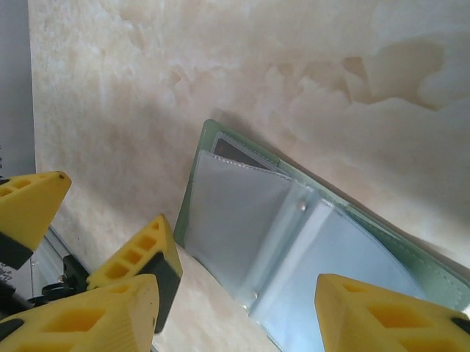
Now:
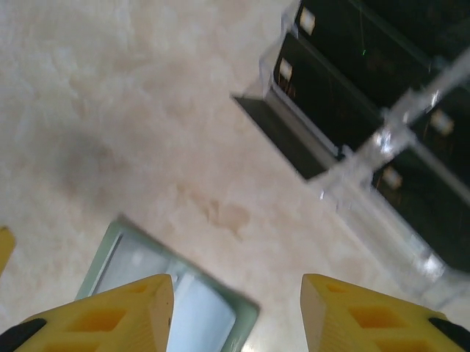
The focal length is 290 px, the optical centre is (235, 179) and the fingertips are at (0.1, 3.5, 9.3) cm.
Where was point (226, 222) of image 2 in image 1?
[388, 87]
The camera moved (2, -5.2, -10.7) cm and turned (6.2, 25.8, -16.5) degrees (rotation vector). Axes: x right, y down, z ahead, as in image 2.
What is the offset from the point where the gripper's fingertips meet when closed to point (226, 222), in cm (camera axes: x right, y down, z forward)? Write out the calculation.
In image 1: (388, 87)
Lens distortion: small
Corrected for the turn = (388, 87) rotated by (-6.2, -25.8, 16.5) degrees = (257, 153)
Parallax in y = 153 - 222 = -69 px
Pixels from centre = 153 - 179 = -26 px
Depth = (focal length × move down - pixels from centre × move ahead) / parallax = (290 × (-5.2) - (-26) × (-10.7)) / (-69) = (-1508 - 278.2) / (-69) = -1786.2 / (-69) = 25.9 cm
Right of the camera = (x - centre x) × depth / focal length = (226 - 235) × 25.9 / 290 = -0.8 cm
Down from the camera = (y - centre y) × depth / focal length = (222 - 179) × 25.9 / 290 = 3.8 cm
From the fingertips = (right, down, depth) - fingertips = (-0.8, 3.8, 25.9) - (0.1, 3.5, 9.3) = (-0.9, 0.3, 16.6) cm
If I closed now, would that point be between the fingertips? no
